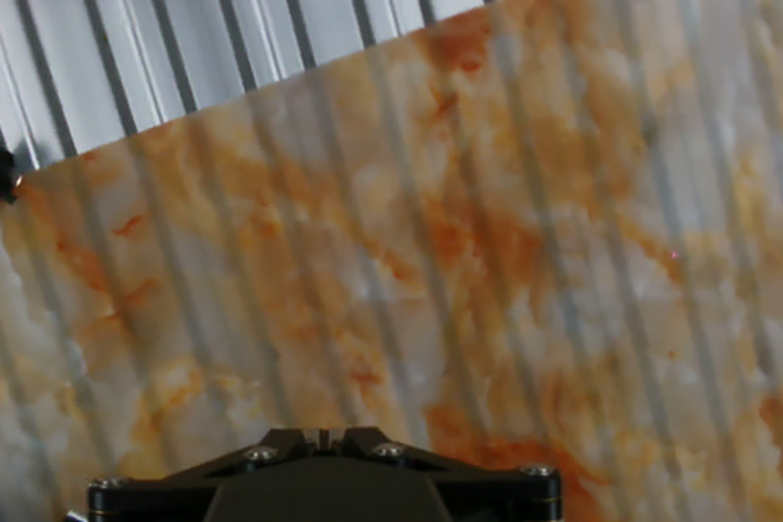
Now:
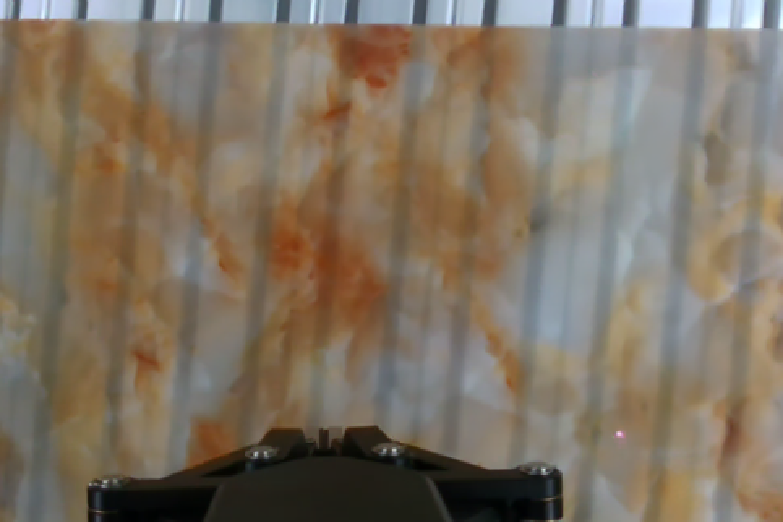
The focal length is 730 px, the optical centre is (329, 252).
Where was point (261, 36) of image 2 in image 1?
[357, 65]
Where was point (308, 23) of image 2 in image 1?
[393, 38]
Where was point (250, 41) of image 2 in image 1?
[348, 73]
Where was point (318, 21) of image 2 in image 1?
[401, 33]
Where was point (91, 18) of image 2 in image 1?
[202, 107]
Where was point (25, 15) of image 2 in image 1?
[141, 127]
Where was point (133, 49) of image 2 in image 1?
[250, 120]
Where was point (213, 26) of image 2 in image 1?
[311, 73]
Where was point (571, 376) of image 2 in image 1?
[718, 249]
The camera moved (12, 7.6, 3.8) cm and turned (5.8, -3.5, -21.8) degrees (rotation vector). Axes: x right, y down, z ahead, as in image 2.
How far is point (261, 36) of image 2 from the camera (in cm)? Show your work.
In image 1: (357, 65)
Lens distortion: small
Without the rotation = (357, 65) rotated by (-5.8, 3.5, 21.8) degrees = (453, 171)
Shift in x = 453 - 261 = 192 px
Pixels from centre = 453 - 329 = 124 px
Depth = (focal length * move right - pixels from centre * move ahead) / shift = (730 * 12 - 124 * 3.8) / 192 = (8760 - 471.2) / 192 = 8288.8 / 192 = 43.2 cm
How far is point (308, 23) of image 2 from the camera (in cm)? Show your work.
In image 1: (393, 38)
Lens distortion: small
Without the rotation = (393, 38) rotated by (-5.8, 3.5, 21.8) degrees = (496, 159)
Shift in x = 496 - 308 = 188 px
Pixels from centre = 496 - 329 = 167 px
Depth = (focal length * move right - pixels from centre * move ahead) / shift = (730 * 12 - 167 * 3.8) / 188 = (8760 - 634.6) / 188 = 8125.4 / 188 = 43.2 cm
